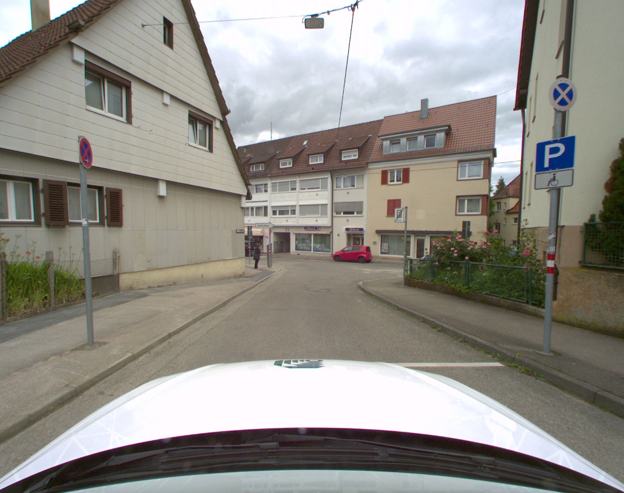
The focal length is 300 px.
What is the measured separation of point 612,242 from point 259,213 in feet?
113

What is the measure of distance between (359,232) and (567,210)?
2490 centimetres

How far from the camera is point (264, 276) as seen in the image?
15.5 m

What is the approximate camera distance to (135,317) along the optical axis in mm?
5765

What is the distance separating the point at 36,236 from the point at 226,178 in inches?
269

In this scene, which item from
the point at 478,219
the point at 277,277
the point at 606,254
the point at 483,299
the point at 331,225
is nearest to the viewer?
the point at 606,254

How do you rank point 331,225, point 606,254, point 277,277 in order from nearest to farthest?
point 606,254 < point 277,277 < point 331,225

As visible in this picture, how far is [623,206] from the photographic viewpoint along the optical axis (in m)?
5.04

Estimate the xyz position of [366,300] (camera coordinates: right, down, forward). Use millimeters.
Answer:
(1632, 1629, 9234)

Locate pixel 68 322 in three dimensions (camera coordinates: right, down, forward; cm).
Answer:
(-443, 136, 517)

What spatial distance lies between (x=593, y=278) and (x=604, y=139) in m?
2.36

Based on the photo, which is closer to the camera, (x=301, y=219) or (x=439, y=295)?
(x=439, y=295)

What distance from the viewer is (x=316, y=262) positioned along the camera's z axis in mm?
26831

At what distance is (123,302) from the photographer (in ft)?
23.0

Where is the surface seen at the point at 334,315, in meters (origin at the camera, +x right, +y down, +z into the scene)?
(0.50, 1.57, 6.94)

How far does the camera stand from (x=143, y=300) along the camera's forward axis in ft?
24.4

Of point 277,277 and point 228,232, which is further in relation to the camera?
point 277,277

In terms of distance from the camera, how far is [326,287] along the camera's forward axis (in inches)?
490

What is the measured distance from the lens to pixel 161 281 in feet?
31.6

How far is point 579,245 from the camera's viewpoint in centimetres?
561

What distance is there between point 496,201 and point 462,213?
19313 mm

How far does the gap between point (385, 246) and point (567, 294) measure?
79.2ft

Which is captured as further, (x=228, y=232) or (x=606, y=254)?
(x=228, y=232)
